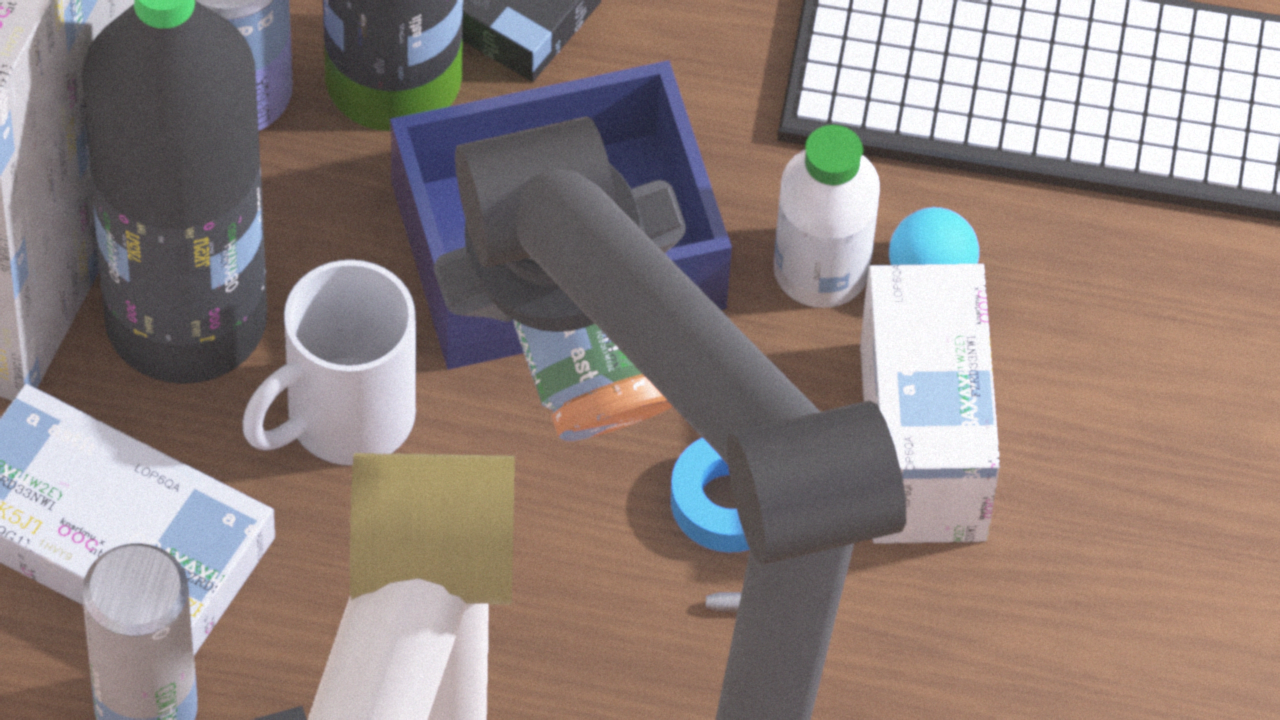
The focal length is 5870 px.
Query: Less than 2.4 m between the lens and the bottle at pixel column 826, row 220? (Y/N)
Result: N.
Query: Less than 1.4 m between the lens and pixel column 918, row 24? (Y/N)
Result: N.
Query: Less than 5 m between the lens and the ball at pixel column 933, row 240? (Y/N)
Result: Y.
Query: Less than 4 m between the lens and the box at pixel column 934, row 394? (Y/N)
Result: Y.
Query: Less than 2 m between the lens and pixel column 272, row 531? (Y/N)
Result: N.
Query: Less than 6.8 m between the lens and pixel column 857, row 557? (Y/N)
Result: Y.
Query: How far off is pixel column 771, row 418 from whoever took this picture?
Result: 2.42 m.
